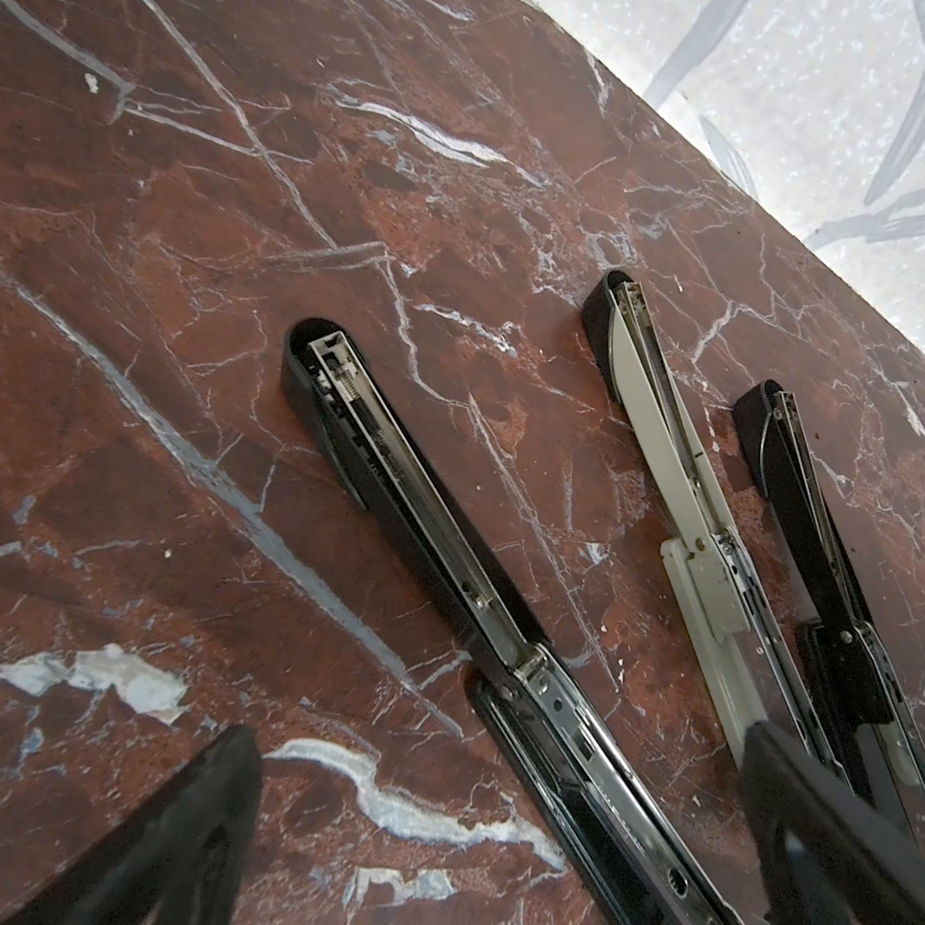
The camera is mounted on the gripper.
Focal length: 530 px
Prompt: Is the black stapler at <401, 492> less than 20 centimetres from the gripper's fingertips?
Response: Yes

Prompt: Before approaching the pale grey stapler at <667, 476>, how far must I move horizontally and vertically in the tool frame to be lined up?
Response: 8.9 centimetres right / 4.1 centimetres down

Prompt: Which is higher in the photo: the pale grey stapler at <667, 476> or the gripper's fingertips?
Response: The pale grey stapler at <667, 476>

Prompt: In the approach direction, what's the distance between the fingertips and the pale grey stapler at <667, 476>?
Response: About 17.2 centimetres

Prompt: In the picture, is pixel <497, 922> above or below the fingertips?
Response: Below

